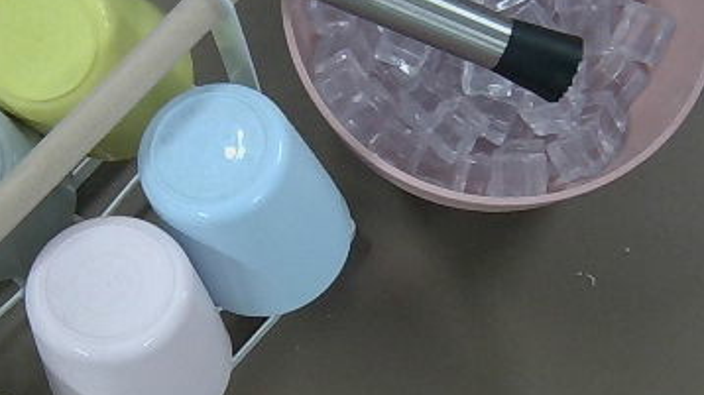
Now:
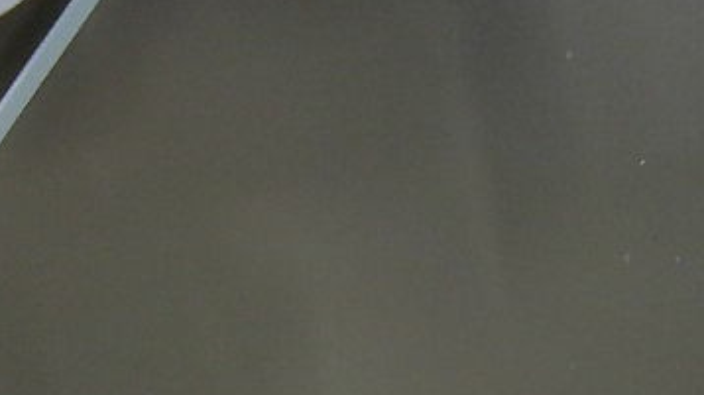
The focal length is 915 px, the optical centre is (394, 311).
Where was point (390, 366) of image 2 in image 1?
out of view
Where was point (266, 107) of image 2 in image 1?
out of view
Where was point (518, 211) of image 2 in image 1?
out of view
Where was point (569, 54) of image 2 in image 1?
out of view
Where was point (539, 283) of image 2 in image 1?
out of view
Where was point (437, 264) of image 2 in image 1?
out of view
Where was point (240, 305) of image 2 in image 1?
out of view
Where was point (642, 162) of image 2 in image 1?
out of view
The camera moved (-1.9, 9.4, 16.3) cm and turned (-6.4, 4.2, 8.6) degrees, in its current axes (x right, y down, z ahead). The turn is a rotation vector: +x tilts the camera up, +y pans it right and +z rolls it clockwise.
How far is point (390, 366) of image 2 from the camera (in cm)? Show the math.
Same point in image 1: out of view, so can't triangulate
Depth by eye ≈ 30.4 cm
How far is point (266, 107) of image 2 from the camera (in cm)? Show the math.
Same point in image 1: out of view, so can't triangulate
Depth by eye ≈ 30.7 cm
